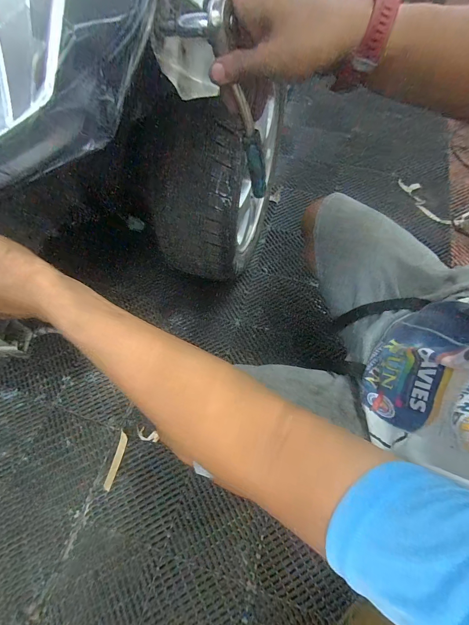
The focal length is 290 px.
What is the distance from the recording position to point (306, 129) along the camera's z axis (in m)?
1.12

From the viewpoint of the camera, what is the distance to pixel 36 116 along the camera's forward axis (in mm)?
245

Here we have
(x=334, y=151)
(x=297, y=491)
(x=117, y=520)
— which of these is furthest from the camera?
(x=334, y=151)

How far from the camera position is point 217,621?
0.53 m

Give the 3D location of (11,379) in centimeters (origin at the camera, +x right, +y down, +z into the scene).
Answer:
(-63.0, 19.1, 77.1)

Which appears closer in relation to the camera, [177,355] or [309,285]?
[177,355]

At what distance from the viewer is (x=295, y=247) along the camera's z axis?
3.368ft

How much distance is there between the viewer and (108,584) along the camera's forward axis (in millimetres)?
555

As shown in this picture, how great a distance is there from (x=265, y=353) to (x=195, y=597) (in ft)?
1.91

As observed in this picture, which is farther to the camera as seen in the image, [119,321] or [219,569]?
[219,569]

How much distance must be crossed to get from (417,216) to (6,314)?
1.22 meters

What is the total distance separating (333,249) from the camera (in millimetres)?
611

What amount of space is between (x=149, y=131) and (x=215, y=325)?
0.52 m

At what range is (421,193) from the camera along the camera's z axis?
44.75 inches

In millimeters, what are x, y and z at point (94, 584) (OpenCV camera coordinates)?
(-297, 578, 554)

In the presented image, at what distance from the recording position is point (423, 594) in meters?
0.14

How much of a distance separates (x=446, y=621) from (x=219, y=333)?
756mm

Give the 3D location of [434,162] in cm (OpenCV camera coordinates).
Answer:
(72.7, -54.0, 116.1)

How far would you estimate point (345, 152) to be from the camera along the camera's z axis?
1193mm

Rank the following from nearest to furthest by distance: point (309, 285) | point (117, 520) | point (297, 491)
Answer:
point (297, 491), point (117, 520), point (309, 285)

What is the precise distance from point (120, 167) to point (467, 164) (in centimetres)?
125.1

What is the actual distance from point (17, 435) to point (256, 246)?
2.947 ft

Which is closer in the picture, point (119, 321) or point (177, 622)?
point (119, 321)
